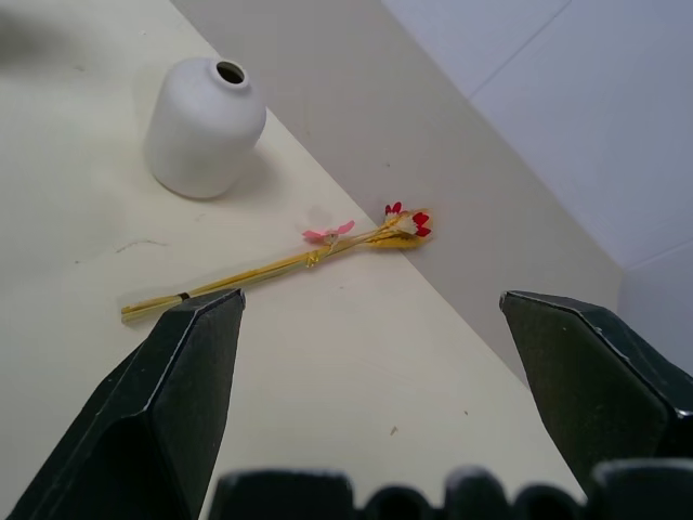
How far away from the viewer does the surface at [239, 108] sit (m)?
0.276 m.

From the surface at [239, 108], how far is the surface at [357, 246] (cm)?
17.0 cm.

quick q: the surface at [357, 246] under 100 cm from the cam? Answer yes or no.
Yes.

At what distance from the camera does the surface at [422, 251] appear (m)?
0.460 m.

